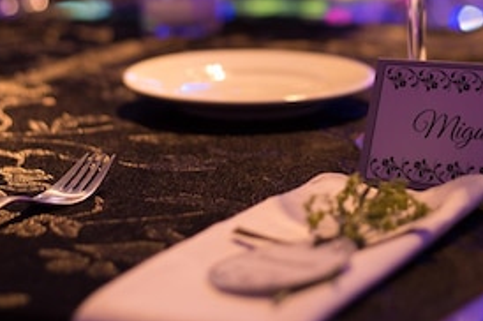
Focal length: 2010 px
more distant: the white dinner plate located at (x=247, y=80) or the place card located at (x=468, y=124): the white dinner plate
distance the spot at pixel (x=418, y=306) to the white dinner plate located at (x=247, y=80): 44 cm
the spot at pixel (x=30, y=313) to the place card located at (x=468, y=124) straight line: 26 cm
